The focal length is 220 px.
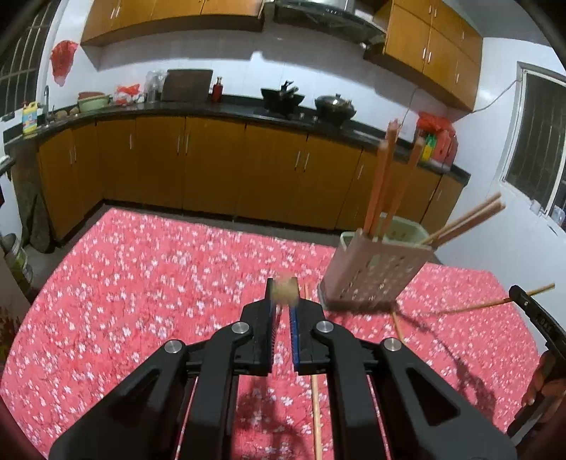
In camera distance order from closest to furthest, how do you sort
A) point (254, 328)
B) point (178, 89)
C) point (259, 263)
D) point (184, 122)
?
point (254, 328), point (259, 263), point (184, 122), point (178, 89)

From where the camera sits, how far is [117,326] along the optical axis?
198 mm

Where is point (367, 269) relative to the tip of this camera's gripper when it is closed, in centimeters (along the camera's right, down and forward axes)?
(10.8, 1.5, 12.8)

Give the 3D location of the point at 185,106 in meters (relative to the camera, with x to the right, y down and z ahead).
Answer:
(-0.629, -0.803, 1.161)

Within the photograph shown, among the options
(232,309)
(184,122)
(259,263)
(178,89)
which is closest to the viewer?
(232,309)

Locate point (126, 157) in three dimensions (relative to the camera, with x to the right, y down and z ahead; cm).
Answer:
(-108.0, -49.7, 116.7)

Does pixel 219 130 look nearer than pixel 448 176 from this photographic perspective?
Yes

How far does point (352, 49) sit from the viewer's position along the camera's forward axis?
1.310 meters

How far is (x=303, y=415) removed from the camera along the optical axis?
0.172 meters

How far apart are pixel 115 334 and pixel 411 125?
2.412m

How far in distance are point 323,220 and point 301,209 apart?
193 mm

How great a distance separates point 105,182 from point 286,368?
177.6 cm

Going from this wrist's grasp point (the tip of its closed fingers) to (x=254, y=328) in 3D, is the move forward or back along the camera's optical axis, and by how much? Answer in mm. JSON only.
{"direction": "back", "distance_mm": 51}

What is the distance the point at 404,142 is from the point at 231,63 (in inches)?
68.01

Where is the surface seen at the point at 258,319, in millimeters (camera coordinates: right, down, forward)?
(-10, 37, 85)

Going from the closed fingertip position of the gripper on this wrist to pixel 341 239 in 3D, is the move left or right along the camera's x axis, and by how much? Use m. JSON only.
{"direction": "right", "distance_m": 0.078}

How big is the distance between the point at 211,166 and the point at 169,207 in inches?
18.28

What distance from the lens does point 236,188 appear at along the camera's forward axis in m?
1.390

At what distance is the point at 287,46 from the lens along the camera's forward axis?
1.300 metres

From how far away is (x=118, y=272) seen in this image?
10.34 inches

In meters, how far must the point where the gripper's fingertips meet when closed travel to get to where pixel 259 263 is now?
0.235

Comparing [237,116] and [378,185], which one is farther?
[237,116]

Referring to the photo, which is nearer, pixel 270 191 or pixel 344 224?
pixel 270 191

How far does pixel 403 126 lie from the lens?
1709 millimetres

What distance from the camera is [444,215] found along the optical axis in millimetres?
1630

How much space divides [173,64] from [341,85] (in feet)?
4.745

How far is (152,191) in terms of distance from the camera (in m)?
1.338
